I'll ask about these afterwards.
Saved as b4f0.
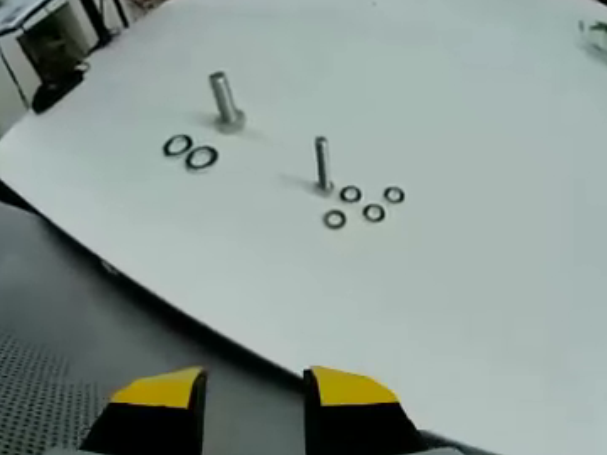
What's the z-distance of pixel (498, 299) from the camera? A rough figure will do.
248 millimetres
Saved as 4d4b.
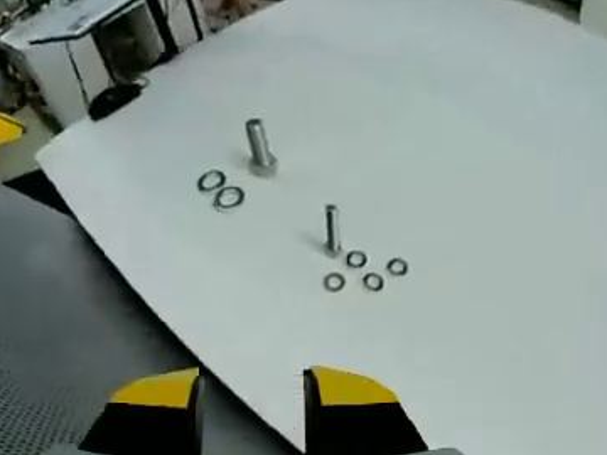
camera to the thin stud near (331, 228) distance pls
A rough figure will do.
307 millimetres
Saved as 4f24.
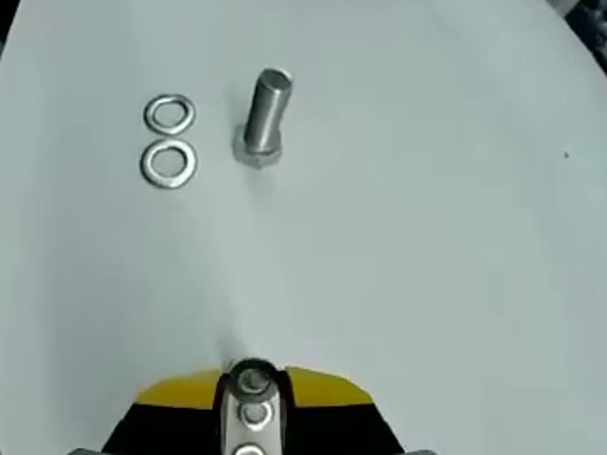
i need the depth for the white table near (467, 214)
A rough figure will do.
266 millimetres
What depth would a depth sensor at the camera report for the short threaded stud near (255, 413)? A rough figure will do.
173 millimetres
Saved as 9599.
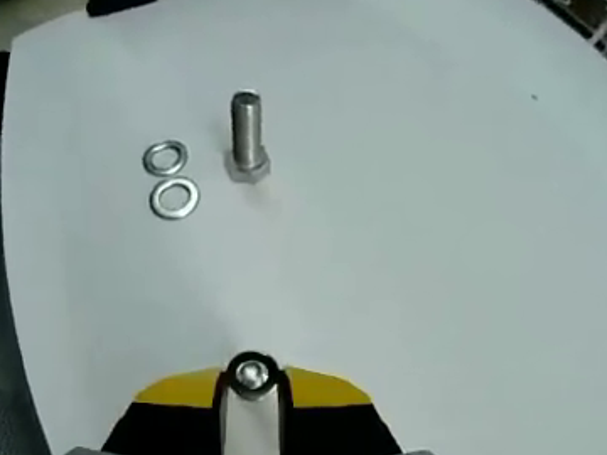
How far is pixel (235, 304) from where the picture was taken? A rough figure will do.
205 millimetres
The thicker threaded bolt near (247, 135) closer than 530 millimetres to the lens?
yes
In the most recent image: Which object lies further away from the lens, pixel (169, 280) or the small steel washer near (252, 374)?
pixel (169, 280)
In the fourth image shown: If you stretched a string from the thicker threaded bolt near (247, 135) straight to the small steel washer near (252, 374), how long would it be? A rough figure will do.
152 millimetres
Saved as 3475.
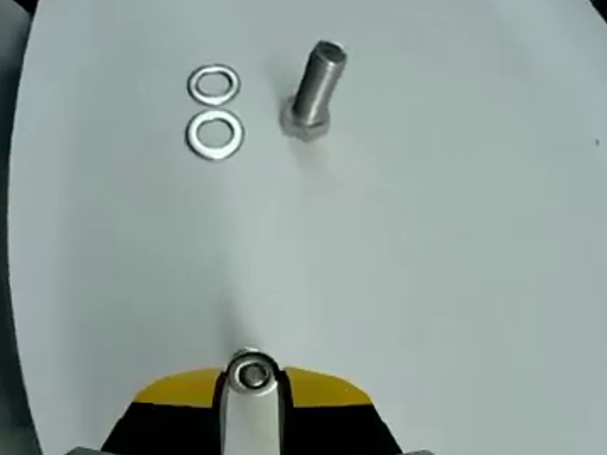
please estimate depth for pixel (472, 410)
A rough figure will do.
200 millimetres
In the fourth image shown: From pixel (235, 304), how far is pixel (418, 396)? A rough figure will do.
125 millimetres
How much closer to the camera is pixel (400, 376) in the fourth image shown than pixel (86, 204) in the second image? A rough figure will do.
223 millimetres
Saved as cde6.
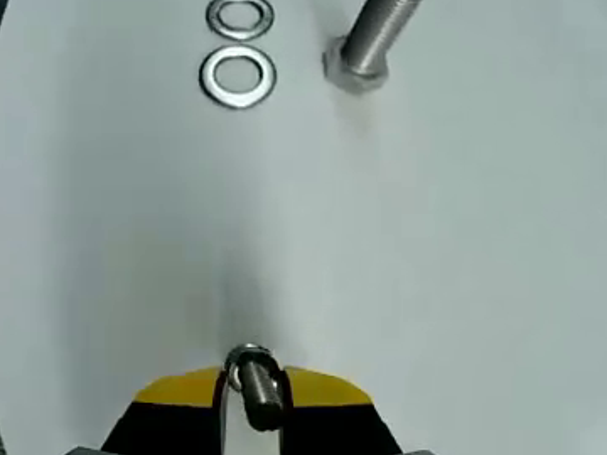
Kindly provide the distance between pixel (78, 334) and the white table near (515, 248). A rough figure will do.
220 millimetres
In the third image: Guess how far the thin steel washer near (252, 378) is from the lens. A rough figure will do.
118 millimetres
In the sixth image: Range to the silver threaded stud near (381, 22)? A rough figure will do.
124 millimetres
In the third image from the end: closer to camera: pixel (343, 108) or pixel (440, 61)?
pixel (343, 108)
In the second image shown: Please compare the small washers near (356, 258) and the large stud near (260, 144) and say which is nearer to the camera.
the small washers
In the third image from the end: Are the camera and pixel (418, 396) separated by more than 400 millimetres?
no
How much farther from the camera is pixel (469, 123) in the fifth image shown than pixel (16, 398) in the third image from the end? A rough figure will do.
101 millimetres
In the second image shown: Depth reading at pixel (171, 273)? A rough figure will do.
334 millimetres
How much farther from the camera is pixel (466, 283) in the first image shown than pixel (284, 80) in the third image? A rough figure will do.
84 millimetres
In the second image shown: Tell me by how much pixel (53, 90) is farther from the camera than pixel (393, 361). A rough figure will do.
1429 millimetres
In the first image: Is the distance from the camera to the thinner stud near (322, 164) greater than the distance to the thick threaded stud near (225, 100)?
no
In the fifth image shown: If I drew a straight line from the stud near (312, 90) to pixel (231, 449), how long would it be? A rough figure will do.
199 millimetres
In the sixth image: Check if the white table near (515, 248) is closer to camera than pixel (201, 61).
no
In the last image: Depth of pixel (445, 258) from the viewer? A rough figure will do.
163 millimetres
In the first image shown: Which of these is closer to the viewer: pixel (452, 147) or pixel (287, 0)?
pixel (452, 147)
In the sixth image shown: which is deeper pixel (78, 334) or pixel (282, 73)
pixel (282, 73)
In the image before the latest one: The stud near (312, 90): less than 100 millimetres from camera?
no
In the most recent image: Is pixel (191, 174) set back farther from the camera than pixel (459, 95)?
no
